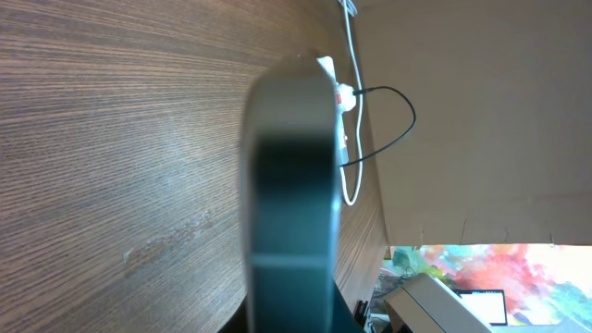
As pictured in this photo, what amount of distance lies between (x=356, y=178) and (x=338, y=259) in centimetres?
22.6

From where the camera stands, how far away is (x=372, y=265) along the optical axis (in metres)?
0.777

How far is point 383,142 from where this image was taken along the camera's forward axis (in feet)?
2.997

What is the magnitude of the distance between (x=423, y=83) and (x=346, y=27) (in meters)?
0.261

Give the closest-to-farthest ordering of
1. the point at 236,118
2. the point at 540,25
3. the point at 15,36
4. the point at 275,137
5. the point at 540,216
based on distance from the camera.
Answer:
the point at 275,137 → the point at 15,36 → the point at 236,118 → the point at 540,25 → the point at 540,216

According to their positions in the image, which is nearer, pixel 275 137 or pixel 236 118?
pixel 275 137

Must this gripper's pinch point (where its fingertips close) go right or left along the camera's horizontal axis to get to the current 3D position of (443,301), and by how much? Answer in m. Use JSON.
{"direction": "right", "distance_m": 0.059}

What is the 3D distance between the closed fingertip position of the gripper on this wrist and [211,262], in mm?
200

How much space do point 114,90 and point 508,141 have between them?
2.909 ft

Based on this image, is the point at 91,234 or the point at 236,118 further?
the point at 236,118

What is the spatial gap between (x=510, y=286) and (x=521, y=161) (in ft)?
6.478

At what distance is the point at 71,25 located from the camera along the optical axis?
0.187m

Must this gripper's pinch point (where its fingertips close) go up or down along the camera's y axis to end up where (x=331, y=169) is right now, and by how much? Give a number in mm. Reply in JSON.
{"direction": "up", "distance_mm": 33}

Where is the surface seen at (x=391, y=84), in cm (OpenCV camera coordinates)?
(27.3, -23.8, 85.8)

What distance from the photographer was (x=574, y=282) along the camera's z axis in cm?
204.3

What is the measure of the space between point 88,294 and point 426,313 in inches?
7.42

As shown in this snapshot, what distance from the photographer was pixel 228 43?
1.078 feet

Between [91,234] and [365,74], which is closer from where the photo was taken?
[91,234]

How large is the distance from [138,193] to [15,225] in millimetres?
70

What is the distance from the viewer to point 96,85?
19.7 cm

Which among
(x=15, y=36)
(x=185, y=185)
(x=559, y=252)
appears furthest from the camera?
(x=559, y=252)

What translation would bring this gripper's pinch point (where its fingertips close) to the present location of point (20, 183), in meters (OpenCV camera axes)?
(-0.145, -0.025, 0.061)

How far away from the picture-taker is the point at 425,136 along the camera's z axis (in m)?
0.855

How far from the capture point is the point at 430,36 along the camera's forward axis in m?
0.787

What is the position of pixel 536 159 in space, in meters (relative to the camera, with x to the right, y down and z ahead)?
(0.616, -0.020, 0.761)

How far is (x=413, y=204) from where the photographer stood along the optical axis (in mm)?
921

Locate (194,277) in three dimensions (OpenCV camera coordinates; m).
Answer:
(-0.086, 0.093, 0.253)
